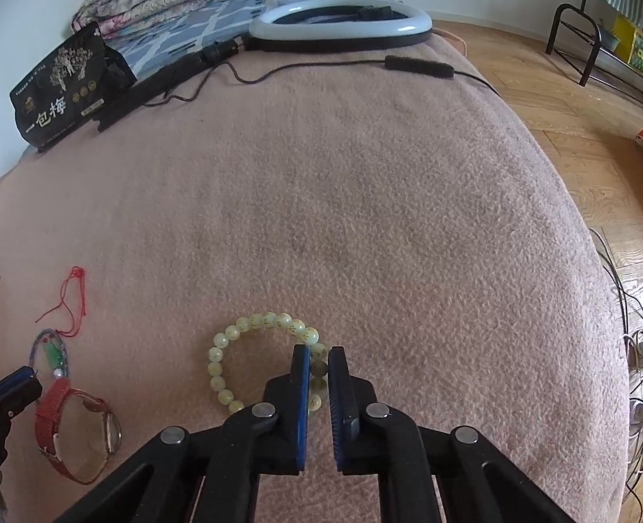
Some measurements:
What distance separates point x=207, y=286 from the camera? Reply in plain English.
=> Approximately 16 centimetres.
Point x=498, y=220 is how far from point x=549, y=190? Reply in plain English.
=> Around 7 centimetres, point to point.
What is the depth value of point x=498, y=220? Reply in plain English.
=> It's roughly 15 centimetres from the lens.
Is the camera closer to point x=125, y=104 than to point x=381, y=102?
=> no
